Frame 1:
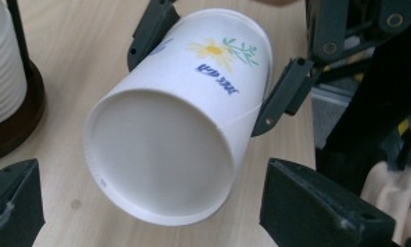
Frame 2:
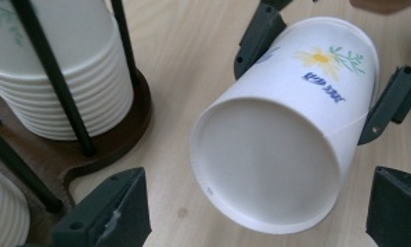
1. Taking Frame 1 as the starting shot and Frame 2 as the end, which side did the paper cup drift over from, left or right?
left
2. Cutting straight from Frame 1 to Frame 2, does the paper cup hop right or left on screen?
right
